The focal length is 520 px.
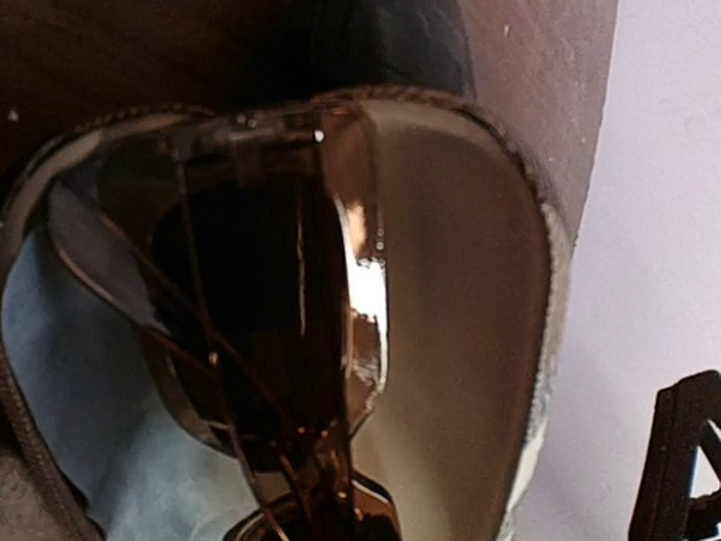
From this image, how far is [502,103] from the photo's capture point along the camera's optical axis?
229 millimetres

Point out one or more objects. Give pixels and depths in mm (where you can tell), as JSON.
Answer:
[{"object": "open tan striped case", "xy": [544, 240]}, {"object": "black case", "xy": [379, 20], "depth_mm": 95}, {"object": "dark sunglasses", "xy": [280, 330], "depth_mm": 76}, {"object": "blue cloth", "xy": [107, 409], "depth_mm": 82}]

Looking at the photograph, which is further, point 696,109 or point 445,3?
point 696,109

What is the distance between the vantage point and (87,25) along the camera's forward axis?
0.08 m

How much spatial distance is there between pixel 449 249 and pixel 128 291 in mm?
50

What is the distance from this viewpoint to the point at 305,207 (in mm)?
72

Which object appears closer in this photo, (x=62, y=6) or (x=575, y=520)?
(x=62, y=6)

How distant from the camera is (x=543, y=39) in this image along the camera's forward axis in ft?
0.85

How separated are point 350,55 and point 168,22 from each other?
37mm

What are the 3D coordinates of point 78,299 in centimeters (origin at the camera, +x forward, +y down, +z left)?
(7.4, 0.5, 4.5)

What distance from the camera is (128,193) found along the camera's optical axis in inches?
2.89

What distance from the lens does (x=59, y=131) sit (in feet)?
0.26

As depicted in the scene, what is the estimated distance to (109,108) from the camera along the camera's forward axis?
87mm

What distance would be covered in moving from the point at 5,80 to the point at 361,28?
0.07 metres

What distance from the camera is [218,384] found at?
7.8 cm

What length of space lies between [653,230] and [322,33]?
460 mm

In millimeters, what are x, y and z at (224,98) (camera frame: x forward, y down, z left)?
(108, -38, 29)
